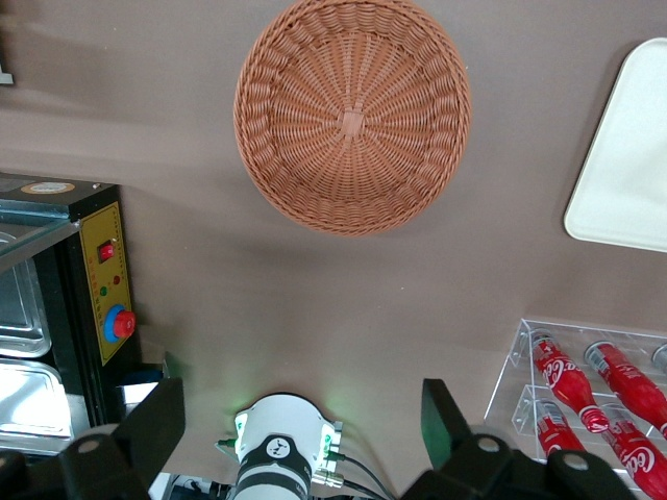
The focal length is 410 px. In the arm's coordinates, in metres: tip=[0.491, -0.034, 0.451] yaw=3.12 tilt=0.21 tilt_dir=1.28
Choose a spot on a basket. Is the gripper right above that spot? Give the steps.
Basket: at (352, 101)
Going straight down, the gripper lands at: (343, 179)
Offset right in the picture ≈ 0.013 m
Offset up in the picture ≈ 0.103 m
Picture right, in the arm's axes = (cos(yaw), sin(yaw)) = (cos(3.12), sin(3.12)) = (-1.000, 0.022)
Picture up, in the arm's axes = (-sin(yaw), cos(yaw)) = (-0.022, -1.000)
Move = offset right × picture right + offset up × picture up = 0.013 × (-1.000, 0.022) + 0.103 × (-0.022, -1.000) = (-0.015, -0.103) m
Target = tip + move = (0.491, -0.034) + (-0.015, -0.103) = (0.476, -0.137) m
Distance to move = √((-0.015)² + (-0.103)²) = 0.104 m
Lined up (within 0.02 m)? 0.104 ≥ 0.02, so no
